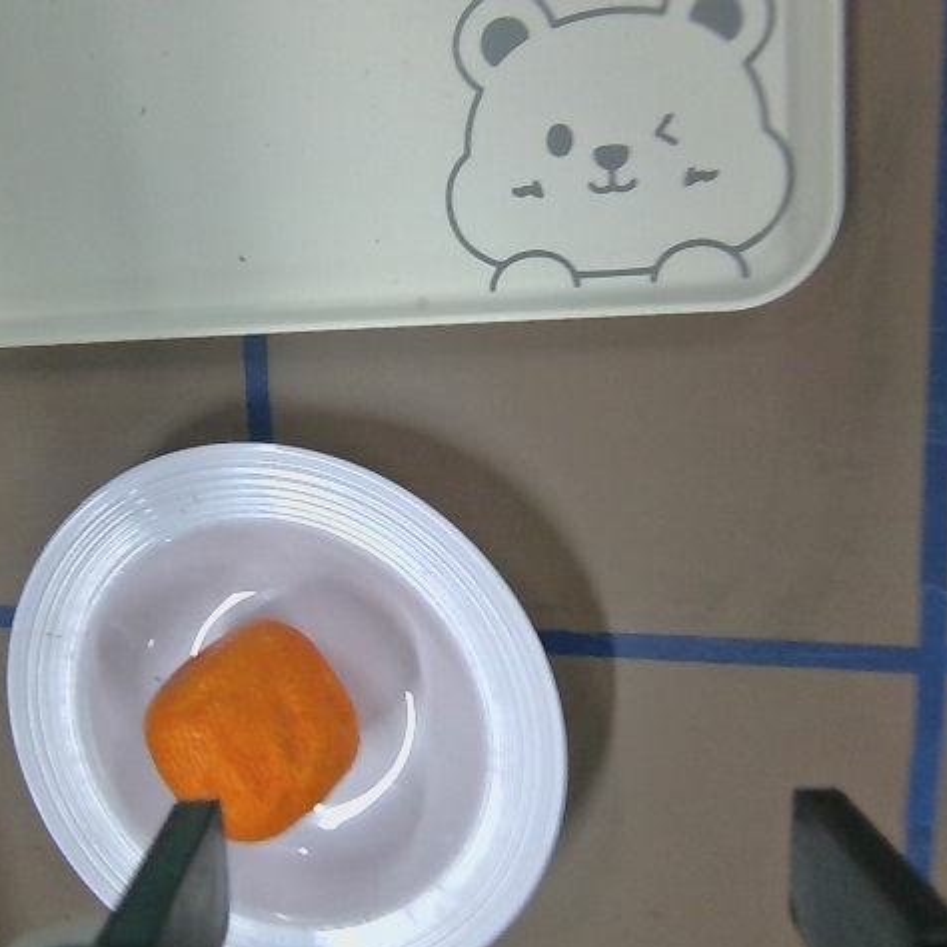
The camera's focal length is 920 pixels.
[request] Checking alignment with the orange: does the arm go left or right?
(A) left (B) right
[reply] (A) left
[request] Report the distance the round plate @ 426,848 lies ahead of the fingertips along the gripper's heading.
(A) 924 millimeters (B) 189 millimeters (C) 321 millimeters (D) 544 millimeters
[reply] (B) 189 millimeters
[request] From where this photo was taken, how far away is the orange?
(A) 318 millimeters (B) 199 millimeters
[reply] (A) 318 millimeters
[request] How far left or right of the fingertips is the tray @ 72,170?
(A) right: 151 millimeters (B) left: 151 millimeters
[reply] (B) left: 151 millimeters
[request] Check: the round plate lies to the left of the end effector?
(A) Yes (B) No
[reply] (A) Yes
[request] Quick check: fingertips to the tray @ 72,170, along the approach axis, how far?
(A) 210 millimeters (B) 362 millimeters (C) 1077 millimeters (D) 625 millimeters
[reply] (A) 210 millimeters
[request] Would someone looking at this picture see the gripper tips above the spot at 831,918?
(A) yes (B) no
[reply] (A) yes
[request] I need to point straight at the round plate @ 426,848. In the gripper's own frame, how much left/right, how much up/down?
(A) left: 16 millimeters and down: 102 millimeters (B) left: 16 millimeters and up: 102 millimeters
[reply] (A) left: 16 millimeters and down: 102 millimeters
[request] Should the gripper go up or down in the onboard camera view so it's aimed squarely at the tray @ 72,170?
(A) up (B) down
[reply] (A) up
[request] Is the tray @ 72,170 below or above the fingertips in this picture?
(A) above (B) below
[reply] (A) above
